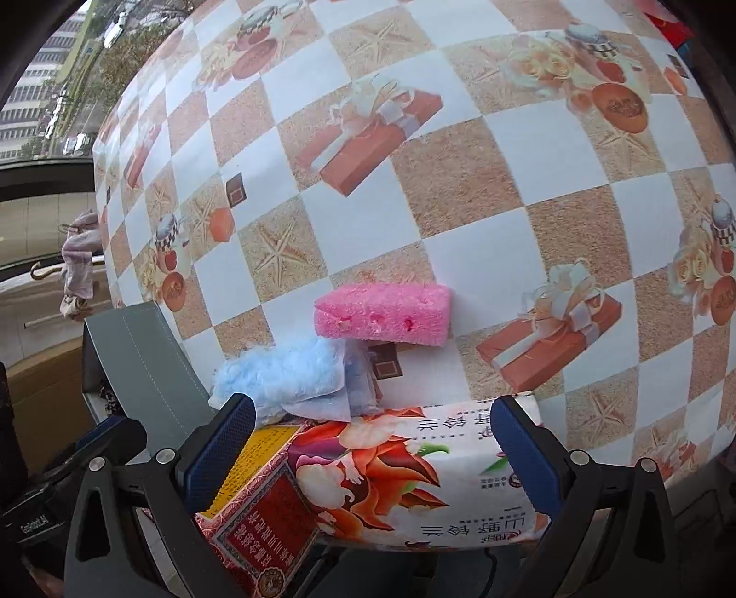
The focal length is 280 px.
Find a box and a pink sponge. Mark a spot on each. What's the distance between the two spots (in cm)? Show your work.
Box: at (259, 524), depth: about 12.4 cm
Pink sponge: at (369, 312), depth: about 14.0 cm
Gap in the image plane: about 14.0 cm
Depth gap = 14.0 - 12.4 = 1.6 cm
Straight-line distance = sqrt(gap in the image plane^2 + depth gap^2) = sqrt(14.0^2 + 1.6^2) = 14.1 cm
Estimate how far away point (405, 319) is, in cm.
13.4
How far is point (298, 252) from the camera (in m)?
0.192
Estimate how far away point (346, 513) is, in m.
0.150
